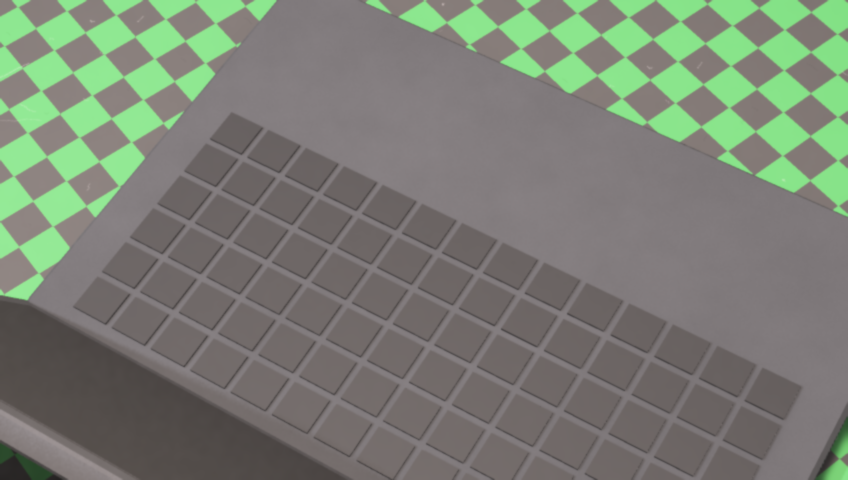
Q: Which of the laptop at (428, 286) and pixel (58, 375) is at the front, depth-wise?
A: Pixel (58, 375).
Q: What's the range from the camera to pixel (442, 409)?
A: 628 mm.
Q: Tell me the distance from the viewpoint to pixel (847, 60).
A: 728 mm.
Q: Does the gap between the lens and pixel (359, 46) exceed 600 mm? Write 1 for yes and 0 for no.
A: 1
Q: Looking at this photo, what's the depth of pixel (725, 13)?
A: 745 mm.
Q: Looking at this photo, what's the depth of pixel (54, 277)?
A: 665 mm.
Q: Guess how far pixel (774, 215) is from the lens.
A: 671 mm.
